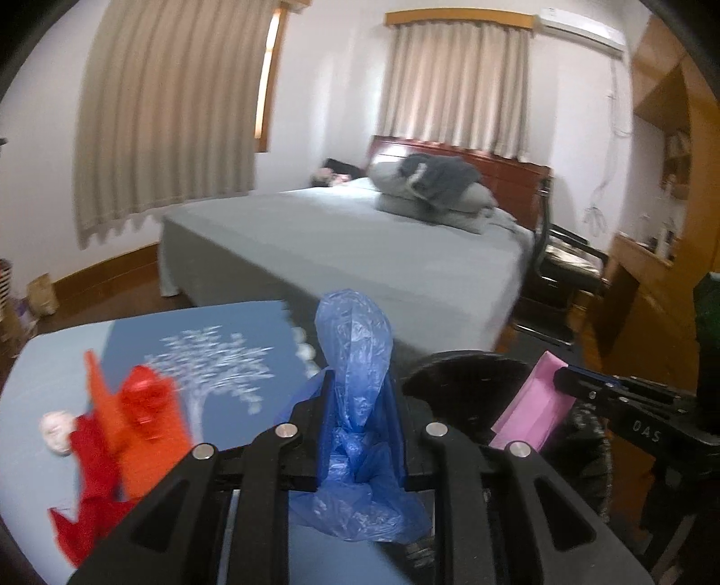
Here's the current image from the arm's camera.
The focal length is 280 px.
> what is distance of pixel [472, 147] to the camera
Roughly 1.93 metres.
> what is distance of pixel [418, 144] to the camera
Roughly 2.22 metres.
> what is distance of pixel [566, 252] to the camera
Roughly 1.37 metres.
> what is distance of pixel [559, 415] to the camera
Roughly 0.15 metres.
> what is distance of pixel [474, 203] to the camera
Roughly 1.32 metres.
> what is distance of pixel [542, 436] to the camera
Roughly 0.14 metres.
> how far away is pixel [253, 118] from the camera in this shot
Roughly 1.77 metres.
